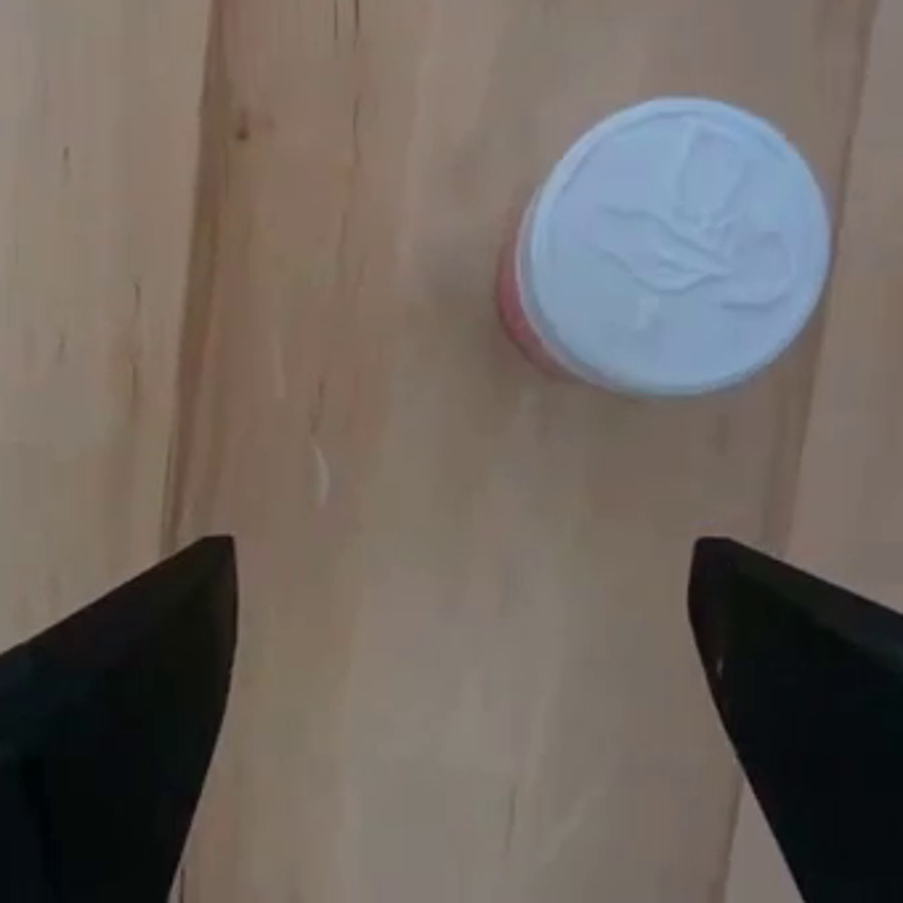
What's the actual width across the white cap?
About 41 mm
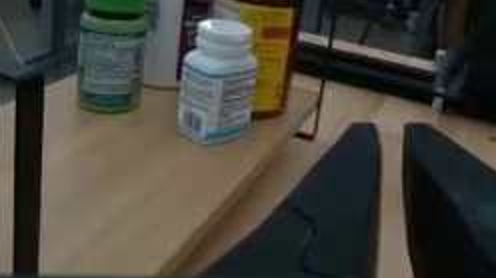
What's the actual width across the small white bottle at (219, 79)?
About 51 mm
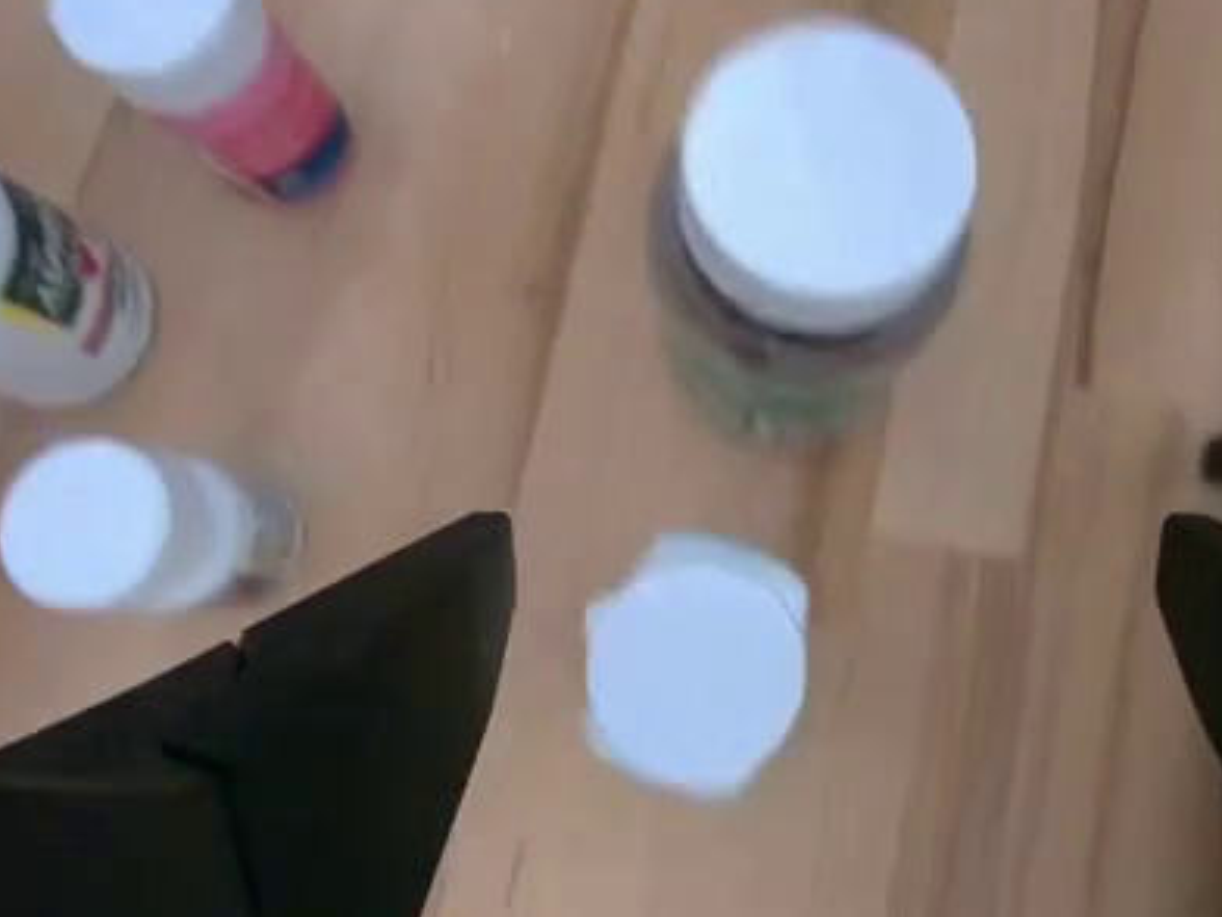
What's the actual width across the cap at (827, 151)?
About 48 mm
